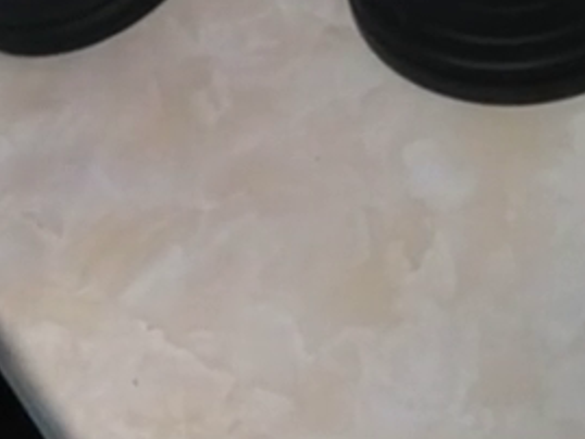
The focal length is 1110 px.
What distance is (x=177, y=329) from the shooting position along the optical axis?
325 millimetres

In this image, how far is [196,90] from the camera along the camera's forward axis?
36.4 cm

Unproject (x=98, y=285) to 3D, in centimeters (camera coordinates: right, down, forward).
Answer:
(-6.0, 2.1, 33.9)

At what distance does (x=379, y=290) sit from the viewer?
1.032ft

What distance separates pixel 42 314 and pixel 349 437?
106mm

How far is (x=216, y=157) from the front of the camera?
1.146 feet

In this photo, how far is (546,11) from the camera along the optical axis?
0.323 m

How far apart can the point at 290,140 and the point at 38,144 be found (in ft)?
0.295

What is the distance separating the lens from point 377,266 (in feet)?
1.044

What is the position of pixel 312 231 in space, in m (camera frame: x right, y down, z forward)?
(0.006, 0.004, 0.328)

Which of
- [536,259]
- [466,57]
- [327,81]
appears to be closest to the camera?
[536,259]

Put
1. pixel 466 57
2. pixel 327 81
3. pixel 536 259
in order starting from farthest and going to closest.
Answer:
pixel 327 81
pixel 466 57
pixel 536 259

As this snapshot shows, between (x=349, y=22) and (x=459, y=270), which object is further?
(x=349, y=22)

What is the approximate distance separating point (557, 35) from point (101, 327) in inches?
6.32

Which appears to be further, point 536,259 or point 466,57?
point 466,57

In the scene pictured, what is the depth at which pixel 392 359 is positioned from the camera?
0.998ft

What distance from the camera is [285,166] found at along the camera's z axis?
34.1 cm

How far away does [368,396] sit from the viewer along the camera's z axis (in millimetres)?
301

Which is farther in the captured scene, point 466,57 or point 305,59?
point 305,59

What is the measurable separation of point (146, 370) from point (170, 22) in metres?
0.127

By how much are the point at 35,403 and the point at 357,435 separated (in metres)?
0.098

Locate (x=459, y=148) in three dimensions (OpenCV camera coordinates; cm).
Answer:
(4.9, -2.1, 32.8)

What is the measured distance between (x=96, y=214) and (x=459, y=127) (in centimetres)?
11.7
